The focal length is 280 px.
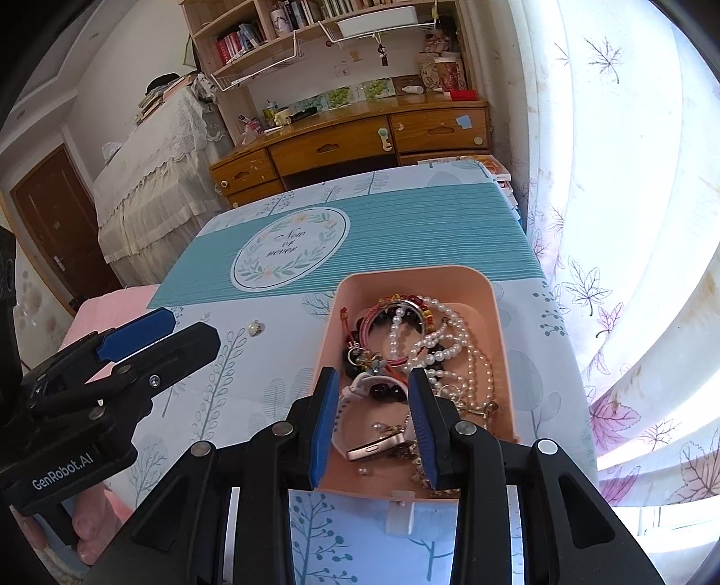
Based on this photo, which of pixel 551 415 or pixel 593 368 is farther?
pixel 593 368

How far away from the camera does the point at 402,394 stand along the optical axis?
0.19 metres

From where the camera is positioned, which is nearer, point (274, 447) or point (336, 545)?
point (274, 447)

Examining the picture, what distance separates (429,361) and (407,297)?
0.06 meters

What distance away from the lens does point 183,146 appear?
944mm

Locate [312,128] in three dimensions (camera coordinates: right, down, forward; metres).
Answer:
(-0.218, -0.666, 0.836)

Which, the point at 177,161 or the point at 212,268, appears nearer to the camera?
the point at 212,268

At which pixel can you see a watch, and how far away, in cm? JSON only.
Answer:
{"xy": [378, 446], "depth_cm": 15.6}

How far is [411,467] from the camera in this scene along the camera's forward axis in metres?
0.16

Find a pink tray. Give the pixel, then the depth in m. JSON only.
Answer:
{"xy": [465, 286], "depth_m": 0.227}

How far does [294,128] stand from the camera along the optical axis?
0.96 metres

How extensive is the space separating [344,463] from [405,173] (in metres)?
0.48

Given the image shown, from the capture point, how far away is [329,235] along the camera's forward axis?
38.4 cm

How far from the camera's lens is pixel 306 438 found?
74mm

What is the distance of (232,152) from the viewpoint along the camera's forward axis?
1.01 metres

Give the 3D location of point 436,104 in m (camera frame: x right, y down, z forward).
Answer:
(0.210, -0.670, 0.701)

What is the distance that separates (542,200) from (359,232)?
417 mm

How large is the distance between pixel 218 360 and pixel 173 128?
1414mm

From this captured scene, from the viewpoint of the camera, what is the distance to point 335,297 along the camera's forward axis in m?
0.23
